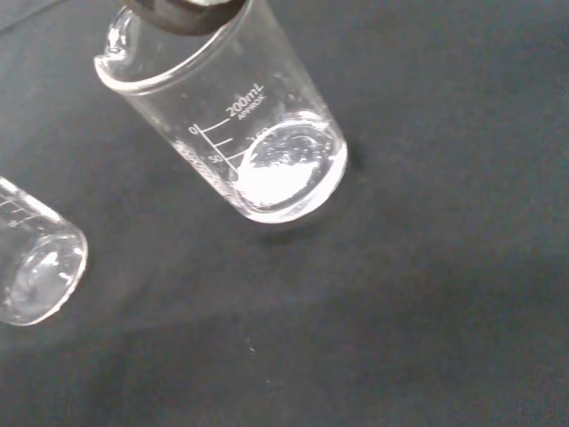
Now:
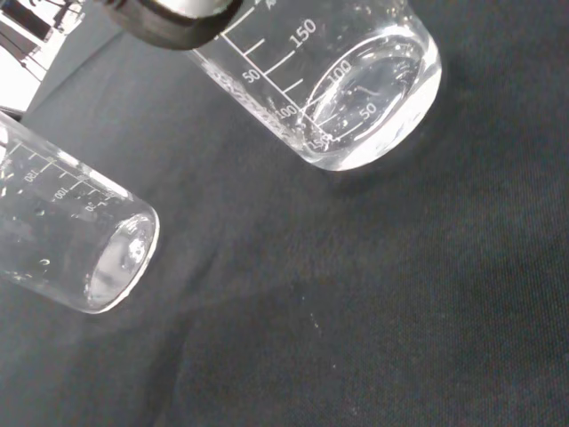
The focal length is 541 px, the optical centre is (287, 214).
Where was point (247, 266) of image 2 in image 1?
[185, 294]
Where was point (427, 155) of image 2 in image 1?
[336, 222]
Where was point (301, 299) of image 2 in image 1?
[238, 327]
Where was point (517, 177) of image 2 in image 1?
[399, 251]
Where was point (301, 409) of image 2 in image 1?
[243, 414]
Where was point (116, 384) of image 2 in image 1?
[56, 393]
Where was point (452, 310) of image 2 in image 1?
[355, 343]
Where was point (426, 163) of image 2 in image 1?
[335, 228]
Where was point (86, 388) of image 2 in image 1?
[22, 395]
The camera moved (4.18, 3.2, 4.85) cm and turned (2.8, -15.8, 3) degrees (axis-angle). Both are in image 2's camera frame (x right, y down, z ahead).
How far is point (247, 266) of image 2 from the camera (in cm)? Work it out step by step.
Same point in image 1: (185, 294)
Lens distortion: small
Corrected for the turn = (185, 294) rotated by (-2.8, 15.8, -3) degrees = (340, 322)
Shift in x = 340 - 247 = 93 px
Pixels from centre = 340 - 287 = 53 px
Depth = (focal length × move right - pixels from centre × move ahead) / shift = (541 × 4.18 - 53 × 4.85) / 93 = (2261.38 - 257.05) / 93 = 2004.33 / 93 = 21.6 cm
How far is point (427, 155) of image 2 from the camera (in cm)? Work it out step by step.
Same point in image 1: (336, 222)
Lens distortion: small
Corrected for the turn = (336, 222) rotated by (-2.8, 15.8, -3) degrees = (496, 243)
Shift in y = 243 - 155 = 88 px
Pixels from centre = 243 - 214 = 29 px
Depth = (focal length × move down - pixels from centre × move ahead) / shift = (541 × 3.2 - 29 × 4.85) / 88 = (1731.2 - 140.65) / 88 = 1590.55 / 88 = 18.1 cm
